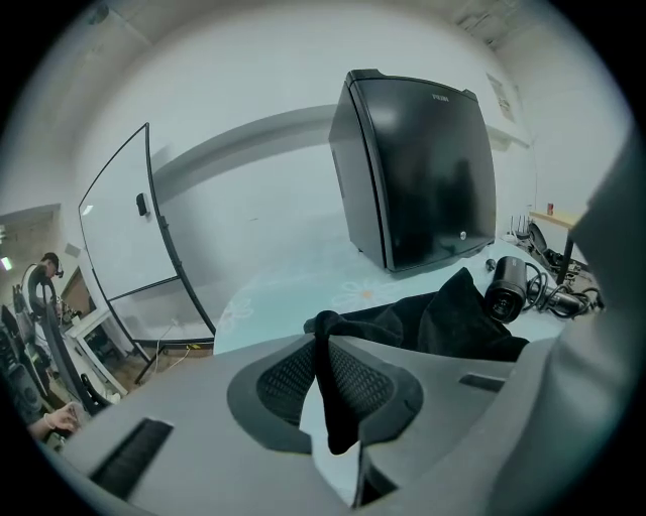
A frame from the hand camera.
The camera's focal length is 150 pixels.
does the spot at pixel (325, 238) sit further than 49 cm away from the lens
yep
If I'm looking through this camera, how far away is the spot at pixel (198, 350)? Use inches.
45 in
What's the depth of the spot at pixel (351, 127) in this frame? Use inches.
12 in
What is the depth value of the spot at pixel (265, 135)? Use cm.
71 cm
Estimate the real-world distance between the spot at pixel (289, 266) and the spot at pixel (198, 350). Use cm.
153 cm
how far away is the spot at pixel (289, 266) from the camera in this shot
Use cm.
63 cm
